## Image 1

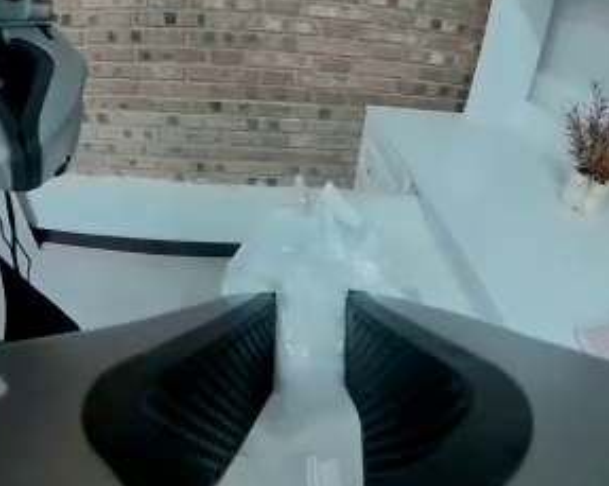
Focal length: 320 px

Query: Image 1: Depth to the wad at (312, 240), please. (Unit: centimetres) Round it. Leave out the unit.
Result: 13
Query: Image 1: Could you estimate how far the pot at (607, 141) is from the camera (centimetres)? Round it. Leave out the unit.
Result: 44
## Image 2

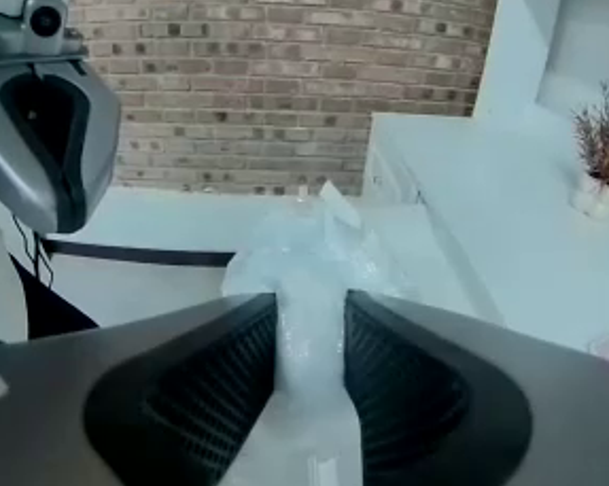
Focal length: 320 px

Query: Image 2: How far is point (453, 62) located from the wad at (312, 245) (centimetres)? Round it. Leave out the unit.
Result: 117
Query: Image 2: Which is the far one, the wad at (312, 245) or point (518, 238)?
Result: point (518, 238)
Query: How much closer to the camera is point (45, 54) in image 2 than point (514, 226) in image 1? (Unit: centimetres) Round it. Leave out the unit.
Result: 40
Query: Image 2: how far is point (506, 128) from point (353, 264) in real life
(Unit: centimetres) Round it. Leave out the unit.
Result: 110
